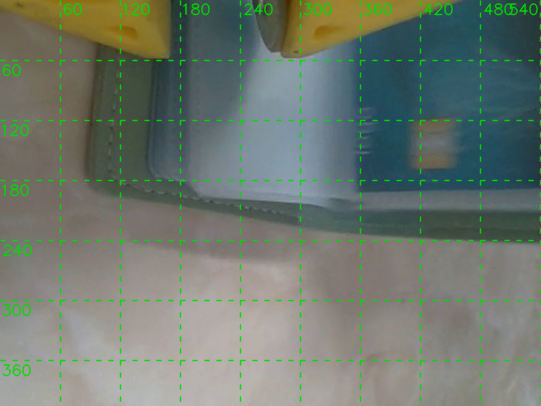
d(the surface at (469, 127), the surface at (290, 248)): 5.1 cm
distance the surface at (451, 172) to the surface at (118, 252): 7.1 cm
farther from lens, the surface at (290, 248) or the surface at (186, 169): the surface at (290, 248)
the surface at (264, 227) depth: 12.2 cm
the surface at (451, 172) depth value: 10.7 cm
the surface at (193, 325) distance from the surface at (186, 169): 3.4 cm
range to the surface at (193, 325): 10.5 cm
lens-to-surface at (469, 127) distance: 10.6 cm
